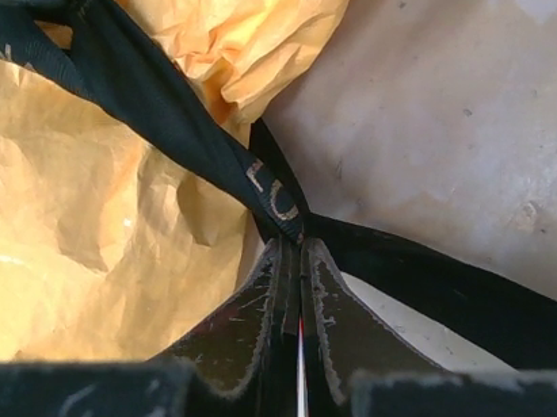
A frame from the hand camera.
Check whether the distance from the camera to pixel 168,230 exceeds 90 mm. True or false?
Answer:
true
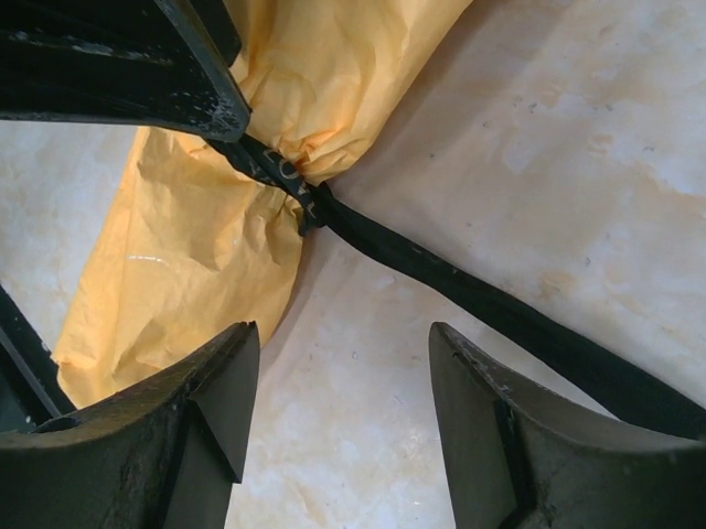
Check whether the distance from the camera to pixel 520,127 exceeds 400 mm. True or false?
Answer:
false
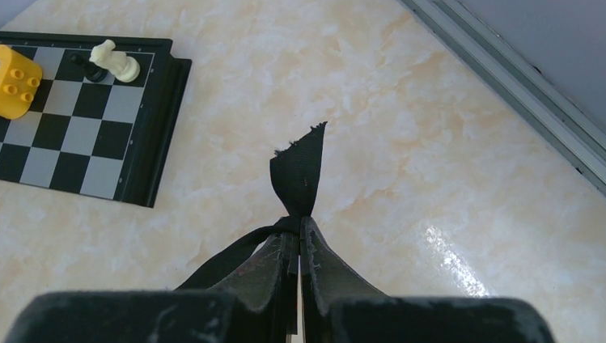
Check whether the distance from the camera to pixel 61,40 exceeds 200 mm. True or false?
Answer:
true
